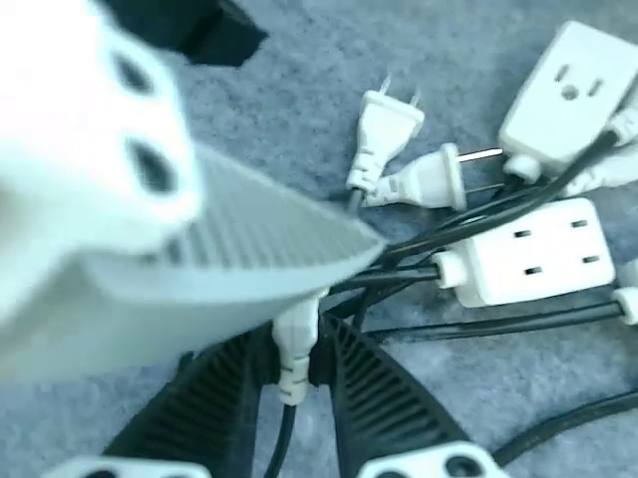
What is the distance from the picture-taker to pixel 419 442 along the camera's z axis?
8.1 centimetres

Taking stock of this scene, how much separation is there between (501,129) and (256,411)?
13.0cm

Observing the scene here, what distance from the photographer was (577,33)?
15.7 cm

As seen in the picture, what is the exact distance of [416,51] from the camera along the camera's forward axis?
187 mm

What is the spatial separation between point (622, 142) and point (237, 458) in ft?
0.51

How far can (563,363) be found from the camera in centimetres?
15.9

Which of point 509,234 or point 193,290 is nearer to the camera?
point 193,290

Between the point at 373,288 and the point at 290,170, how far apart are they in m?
0.06

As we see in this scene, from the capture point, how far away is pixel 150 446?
0.260ft

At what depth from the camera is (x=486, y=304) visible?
14.2 centimetres

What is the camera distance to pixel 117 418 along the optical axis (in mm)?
162

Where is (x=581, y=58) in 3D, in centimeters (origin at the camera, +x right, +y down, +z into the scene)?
(8.8, -6.3, 15.6)

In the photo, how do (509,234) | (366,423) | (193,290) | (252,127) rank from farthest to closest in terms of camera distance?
(252,127) → (509,234) → (366,423) → (193,290)

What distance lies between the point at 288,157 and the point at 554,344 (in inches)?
4.76

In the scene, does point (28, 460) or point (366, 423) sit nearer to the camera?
point (366, 423)

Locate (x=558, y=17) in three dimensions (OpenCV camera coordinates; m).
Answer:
(0.096, -0.092, 0.187)

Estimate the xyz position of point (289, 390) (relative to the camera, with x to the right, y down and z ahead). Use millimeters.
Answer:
(-10, 40, 120)

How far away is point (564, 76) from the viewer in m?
0.16

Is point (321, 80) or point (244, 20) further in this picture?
point (321, 80)

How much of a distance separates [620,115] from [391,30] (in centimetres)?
9.4

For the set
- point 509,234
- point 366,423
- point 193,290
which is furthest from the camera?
point 509,234

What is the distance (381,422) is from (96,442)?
125 mm

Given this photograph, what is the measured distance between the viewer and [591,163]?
0.499ft
